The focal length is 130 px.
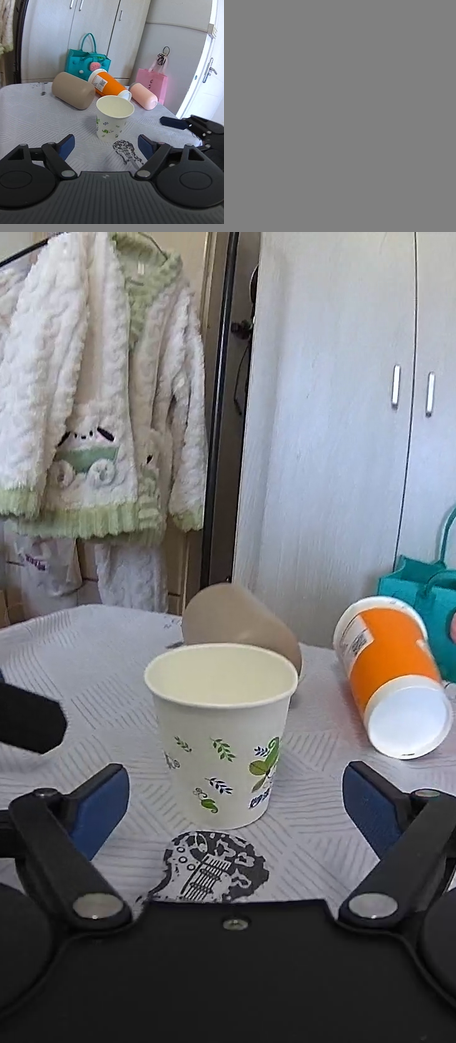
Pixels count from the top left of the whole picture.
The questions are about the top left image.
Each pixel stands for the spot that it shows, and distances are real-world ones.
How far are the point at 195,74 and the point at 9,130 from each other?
100.2 cm

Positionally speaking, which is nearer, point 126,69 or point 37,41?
point 37,41

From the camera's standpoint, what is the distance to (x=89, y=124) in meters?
0.299

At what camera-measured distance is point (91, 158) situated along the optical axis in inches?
8.62

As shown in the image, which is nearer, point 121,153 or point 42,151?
point 42,151

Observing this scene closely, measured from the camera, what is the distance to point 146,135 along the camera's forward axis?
0.319m

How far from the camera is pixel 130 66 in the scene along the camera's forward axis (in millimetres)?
1242

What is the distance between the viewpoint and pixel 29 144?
197 mm

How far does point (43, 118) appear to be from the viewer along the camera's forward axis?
266 millimetres

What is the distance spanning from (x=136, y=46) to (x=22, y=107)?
117.0 cm

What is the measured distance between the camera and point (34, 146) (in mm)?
198

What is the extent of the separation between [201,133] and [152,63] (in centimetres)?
103.7

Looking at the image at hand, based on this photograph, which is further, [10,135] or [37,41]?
[37,41]

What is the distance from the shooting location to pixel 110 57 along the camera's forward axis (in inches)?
41.97

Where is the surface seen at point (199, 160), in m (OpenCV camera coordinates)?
(0.063, 0.035, 0.072)

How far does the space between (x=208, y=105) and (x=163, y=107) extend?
1052 millimetres

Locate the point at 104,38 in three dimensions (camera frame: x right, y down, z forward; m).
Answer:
(-0.053, -0.596, 0.920)
